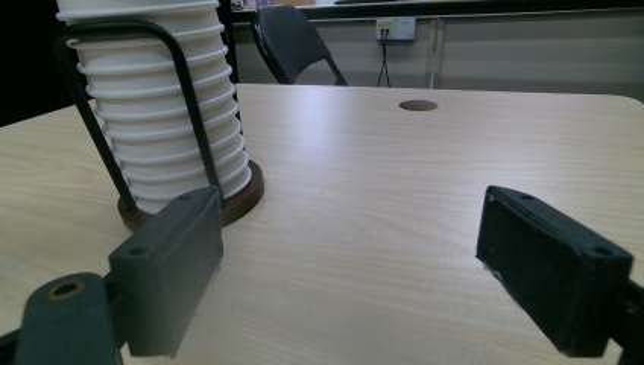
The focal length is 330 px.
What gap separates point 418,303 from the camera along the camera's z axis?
6.32 inches

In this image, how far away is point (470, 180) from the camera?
0.846 ft

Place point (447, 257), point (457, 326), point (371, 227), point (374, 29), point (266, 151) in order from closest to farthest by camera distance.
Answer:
point (457, 326) → point (447, 257) → point (371, 227) → point (266, 151) → point (374, 29)

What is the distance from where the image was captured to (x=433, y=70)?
150.3cm

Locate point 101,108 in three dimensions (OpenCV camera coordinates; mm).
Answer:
(-128, -43, 191)

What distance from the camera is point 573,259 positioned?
0.213 ft

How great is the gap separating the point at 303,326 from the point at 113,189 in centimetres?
22.2

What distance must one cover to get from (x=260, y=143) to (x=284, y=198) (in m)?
0.12

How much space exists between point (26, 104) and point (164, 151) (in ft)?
3.25

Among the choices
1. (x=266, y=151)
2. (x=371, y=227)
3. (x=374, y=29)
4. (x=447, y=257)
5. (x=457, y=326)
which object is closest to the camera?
(x=457, y=326)

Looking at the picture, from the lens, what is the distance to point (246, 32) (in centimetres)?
166.6

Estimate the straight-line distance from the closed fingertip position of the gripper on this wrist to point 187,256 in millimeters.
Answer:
55

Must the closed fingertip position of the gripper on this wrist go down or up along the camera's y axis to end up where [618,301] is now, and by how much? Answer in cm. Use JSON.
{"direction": "down", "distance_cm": 1.6}

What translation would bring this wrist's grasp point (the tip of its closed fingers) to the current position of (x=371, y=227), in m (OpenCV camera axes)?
(0.023, 0.023, 0.102)

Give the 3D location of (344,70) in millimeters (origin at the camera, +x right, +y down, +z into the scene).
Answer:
(112, -550, 1633)

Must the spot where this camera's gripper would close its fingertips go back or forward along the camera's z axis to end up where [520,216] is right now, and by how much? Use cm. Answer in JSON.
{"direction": "back", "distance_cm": 3.2}

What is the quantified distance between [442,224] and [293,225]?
9.7 cm

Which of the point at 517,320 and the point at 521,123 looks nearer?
the point at 517,320

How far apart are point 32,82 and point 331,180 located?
1.03 metres

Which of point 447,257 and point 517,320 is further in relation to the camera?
point 447,257

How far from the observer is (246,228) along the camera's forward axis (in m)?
0.22

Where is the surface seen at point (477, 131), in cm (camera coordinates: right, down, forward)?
(16.2, -5.2, 34.1)

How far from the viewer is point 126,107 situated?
0.601 feet

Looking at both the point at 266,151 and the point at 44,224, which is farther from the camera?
the point at 266,151

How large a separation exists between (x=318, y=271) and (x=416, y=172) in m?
0.14

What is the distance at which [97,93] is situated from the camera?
183 mm

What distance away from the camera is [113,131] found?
0.641ft
